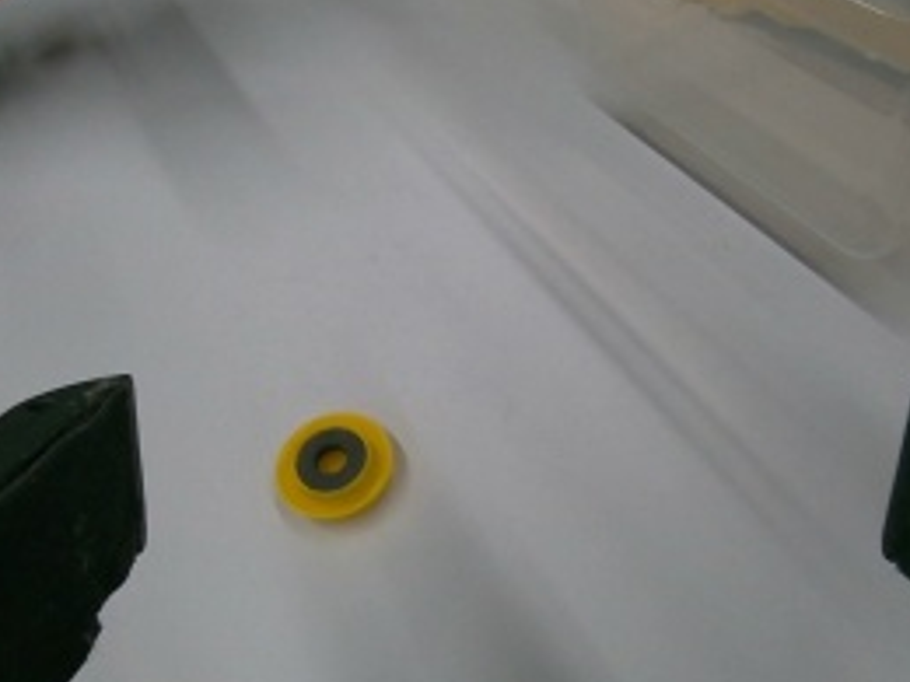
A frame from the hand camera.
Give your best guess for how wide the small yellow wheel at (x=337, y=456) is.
~3.0 centimeters
